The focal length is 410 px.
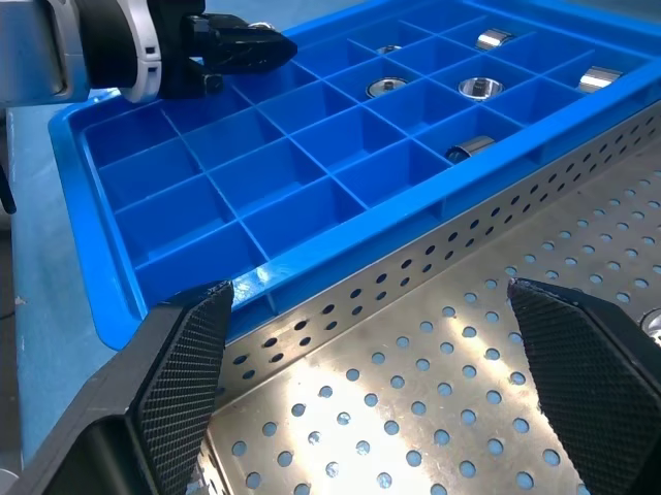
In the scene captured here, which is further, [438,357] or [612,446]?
[438,357]

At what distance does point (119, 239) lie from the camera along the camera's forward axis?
20.1 cm

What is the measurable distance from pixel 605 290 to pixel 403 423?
134 millimetres

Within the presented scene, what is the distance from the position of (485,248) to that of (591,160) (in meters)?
0.090

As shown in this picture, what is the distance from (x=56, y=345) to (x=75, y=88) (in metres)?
0.142

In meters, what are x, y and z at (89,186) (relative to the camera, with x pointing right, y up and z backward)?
(-0.129, 0.033, -0.225)

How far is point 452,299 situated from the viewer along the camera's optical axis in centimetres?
22.3

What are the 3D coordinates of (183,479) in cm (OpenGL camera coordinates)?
(-2.5, -4.1, -7.2)

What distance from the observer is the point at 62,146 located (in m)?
0.250

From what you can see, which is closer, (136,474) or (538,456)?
(136,474)

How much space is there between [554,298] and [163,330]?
0.076 meters

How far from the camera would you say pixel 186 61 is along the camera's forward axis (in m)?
0.241

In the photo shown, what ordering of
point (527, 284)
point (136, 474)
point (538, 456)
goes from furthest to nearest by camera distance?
1. point (538, 456)
2. point (527, 284)
3. point (136, 474)

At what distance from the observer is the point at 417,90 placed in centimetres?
30.0

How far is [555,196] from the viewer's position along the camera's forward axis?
10.09 inches

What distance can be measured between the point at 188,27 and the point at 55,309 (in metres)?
0.184

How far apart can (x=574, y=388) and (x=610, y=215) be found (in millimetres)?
223

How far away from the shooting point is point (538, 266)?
231 millimetres

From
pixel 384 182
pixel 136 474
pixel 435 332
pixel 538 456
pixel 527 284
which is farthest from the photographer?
pixel 384 182

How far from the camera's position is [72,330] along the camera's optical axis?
234mm

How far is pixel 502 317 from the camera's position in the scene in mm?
213

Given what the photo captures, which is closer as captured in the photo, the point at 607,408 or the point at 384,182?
the point at 607,408

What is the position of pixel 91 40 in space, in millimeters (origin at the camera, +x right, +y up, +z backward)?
(-118, 105, -207)
